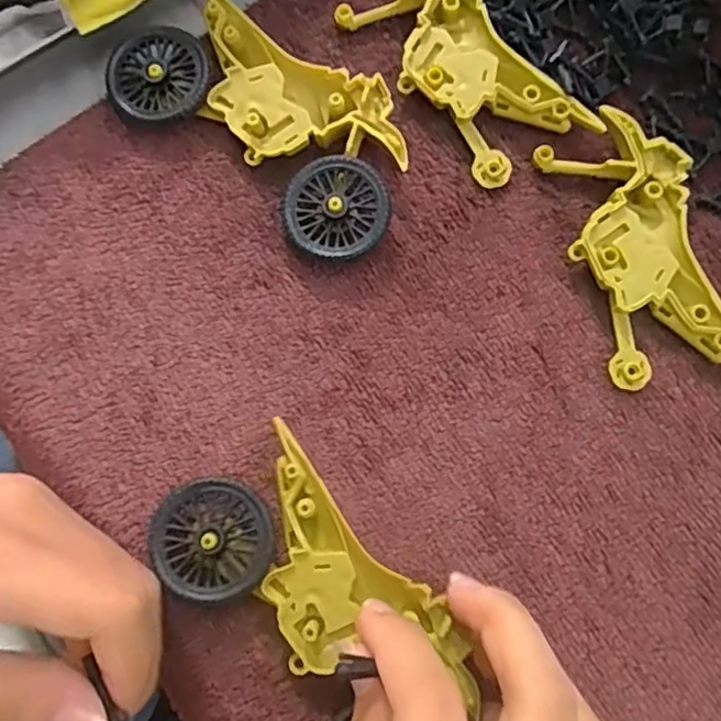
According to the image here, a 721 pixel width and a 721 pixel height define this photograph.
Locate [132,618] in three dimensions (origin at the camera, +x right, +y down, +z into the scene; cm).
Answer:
(-6.0, 6.8, 17.7)

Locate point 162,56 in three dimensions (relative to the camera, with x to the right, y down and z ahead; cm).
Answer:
(-7.3, -11.3, 24.7)

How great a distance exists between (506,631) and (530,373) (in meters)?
0.092

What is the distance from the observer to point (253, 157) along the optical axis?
0.243m

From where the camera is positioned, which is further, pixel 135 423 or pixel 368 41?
pixel 368 41

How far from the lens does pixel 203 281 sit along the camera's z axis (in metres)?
0.239

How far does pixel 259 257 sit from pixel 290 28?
96 mm

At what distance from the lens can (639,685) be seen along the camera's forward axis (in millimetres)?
209

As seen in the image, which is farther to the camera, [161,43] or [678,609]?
[161,43]

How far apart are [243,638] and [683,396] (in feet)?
0.556

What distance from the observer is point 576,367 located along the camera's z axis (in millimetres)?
233

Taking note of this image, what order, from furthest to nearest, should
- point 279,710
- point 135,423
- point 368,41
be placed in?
point 368,41 → point 135,423 → point 279,710

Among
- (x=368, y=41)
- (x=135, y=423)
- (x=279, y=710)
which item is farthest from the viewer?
(x=368, y=41)

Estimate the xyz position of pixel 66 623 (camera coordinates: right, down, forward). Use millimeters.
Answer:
(-76, 68, 173)

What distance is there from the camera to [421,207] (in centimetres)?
24.6

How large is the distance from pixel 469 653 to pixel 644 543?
0.231ft

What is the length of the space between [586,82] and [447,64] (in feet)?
0.176

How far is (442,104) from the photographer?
0.247 meters

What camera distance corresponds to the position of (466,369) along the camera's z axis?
0.233m

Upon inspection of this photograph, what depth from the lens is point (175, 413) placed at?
0.751 ft

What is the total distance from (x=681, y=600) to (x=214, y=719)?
0.156 m

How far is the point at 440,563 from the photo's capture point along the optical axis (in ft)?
0.715
